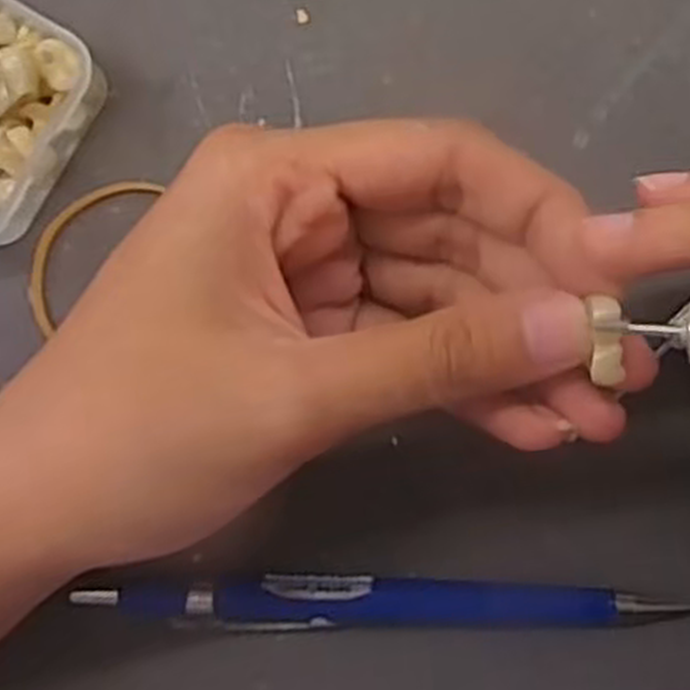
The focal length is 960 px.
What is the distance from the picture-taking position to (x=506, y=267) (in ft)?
0.626

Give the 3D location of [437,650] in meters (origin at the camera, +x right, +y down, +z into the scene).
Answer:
(0.022, 0.070, 0.230)

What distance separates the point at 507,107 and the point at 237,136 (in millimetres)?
79

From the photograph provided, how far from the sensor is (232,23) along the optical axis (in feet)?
0.790

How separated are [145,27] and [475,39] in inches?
3.28

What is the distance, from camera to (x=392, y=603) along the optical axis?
0.225m

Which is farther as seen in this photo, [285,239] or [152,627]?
[152,627]

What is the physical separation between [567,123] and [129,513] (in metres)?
0.133

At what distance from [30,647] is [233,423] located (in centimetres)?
9.5

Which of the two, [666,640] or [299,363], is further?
[666,640]

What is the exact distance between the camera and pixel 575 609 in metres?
0.220

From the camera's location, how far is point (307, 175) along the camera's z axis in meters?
0.180

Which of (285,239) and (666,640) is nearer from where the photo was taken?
(285,239)

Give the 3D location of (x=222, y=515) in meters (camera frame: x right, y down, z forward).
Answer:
(-0.022, 0.030, 0.184)

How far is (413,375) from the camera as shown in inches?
6.95

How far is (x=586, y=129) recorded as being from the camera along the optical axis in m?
0.228

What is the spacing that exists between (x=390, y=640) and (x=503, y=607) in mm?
28

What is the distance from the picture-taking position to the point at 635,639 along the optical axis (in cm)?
22.4

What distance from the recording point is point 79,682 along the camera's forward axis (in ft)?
0.774

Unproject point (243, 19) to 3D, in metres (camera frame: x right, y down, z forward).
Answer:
(-0.025, -0.082, 0.240)

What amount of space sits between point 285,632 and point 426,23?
0.149m
